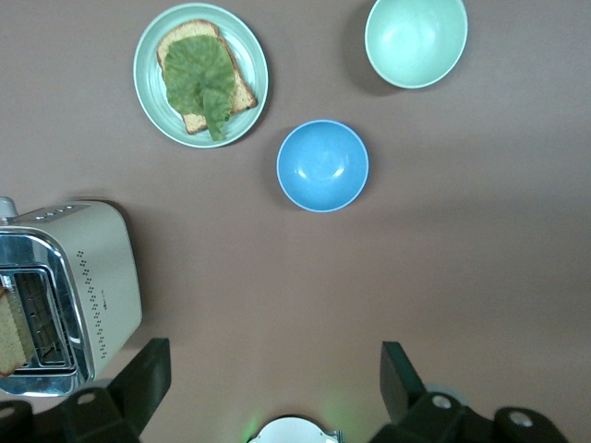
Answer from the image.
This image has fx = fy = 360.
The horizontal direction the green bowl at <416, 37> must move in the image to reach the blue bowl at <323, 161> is left.
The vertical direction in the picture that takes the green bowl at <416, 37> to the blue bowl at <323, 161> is down.
